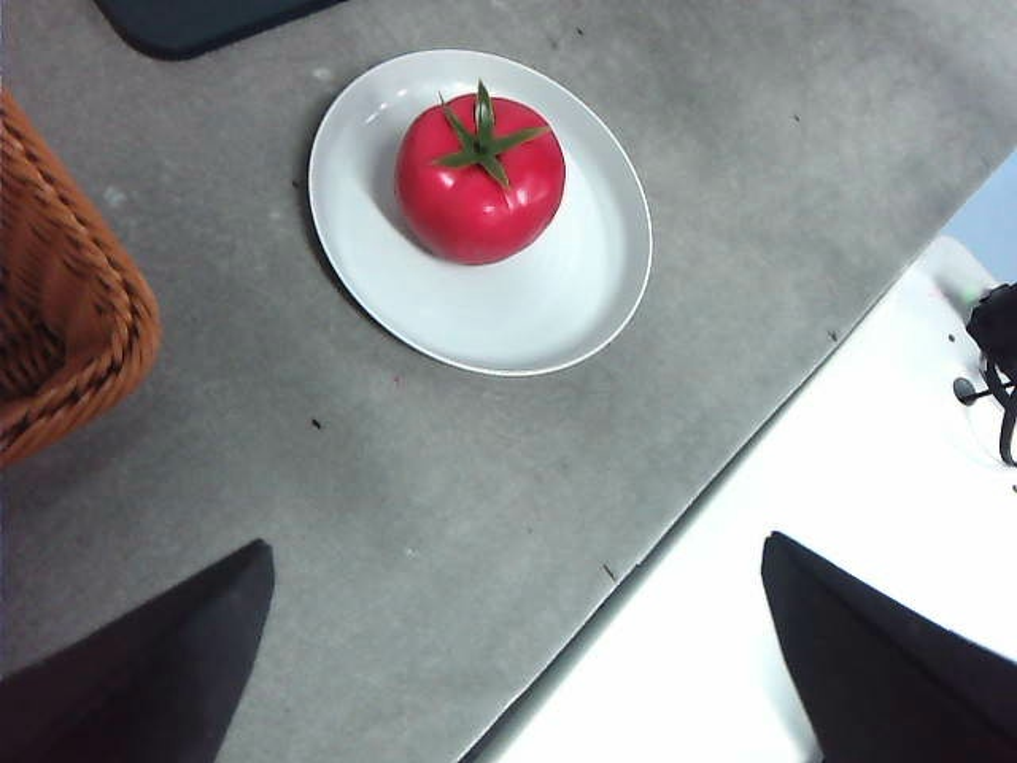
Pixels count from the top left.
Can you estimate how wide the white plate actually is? Around 18.9 cm, I'd say.
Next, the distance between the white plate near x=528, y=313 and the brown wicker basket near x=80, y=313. I get 20.4 cm.
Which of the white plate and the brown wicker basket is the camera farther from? The more distant is the white plate.
